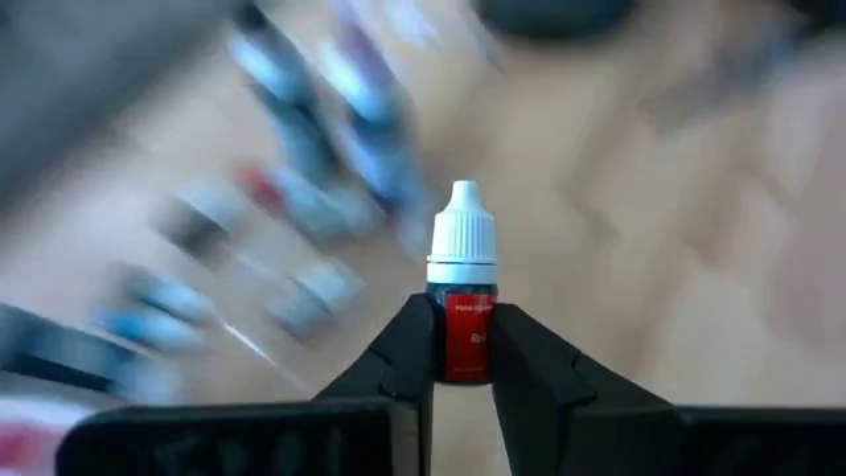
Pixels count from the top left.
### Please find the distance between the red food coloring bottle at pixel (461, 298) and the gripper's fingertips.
17 millimeters

